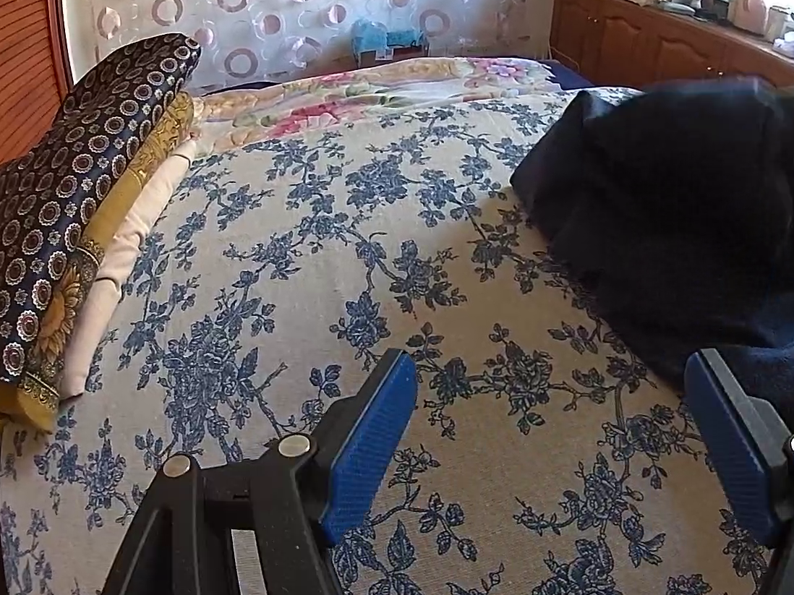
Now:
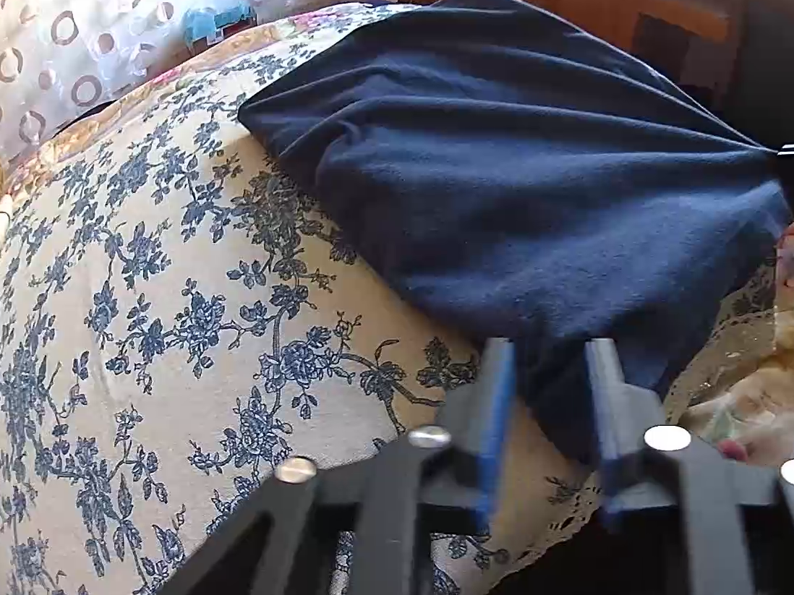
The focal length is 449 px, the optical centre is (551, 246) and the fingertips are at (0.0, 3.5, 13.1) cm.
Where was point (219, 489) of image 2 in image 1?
[555, 551]
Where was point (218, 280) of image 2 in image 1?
[536, 335]
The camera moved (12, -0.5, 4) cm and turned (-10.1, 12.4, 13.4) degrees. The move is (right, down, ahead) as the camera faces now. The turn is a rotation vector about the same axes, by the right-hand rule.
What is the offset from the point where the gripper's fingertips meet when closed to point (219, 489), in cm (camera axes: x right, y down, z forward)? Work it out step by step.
Same point in image 1: (555, 551)
Lens distortion: too large to triangulate
Depth by eye ~ 11.7 cm
Right of the camera ~ -12.8 cm
Down from the camera ~ 9.4 cm
From the fingertips = (right, down, depth) - fingertips = (-12.8, 9.4, 11.7) - (0.0, 3.5, 13.1) = (-12.8, 5.9, -1.4) cm
Between the fingers? no
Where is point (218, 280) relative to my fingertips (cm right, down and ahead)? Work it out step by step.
Same point in image 1: (536, 335)
Lens distortion: too large to triangulate
Depth by eye ~ 18.1 cm
Right of the camera ~ -17.0 cm
Down from the camera ~ 1.7 cm
From the fingertips = (right, down, depth) - fingertips = (-17.0, 1.7, 18.1) - (0.0, 3.5, 13.1) = (-17.0, -1.8, 5.0) cm
Between the fingers? no
